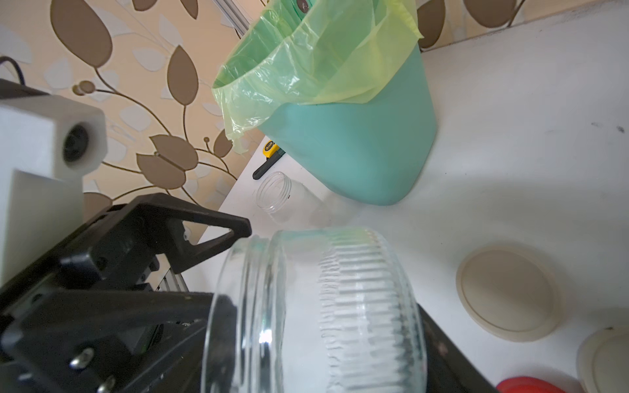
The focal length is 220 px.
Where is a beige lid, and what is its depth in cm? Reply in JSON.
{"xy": [507, 288], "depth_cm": 21.8}
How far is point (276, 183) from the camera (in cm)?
34.4
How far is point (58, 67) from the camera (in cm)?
51.1
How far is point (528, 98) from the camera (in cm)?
30.2
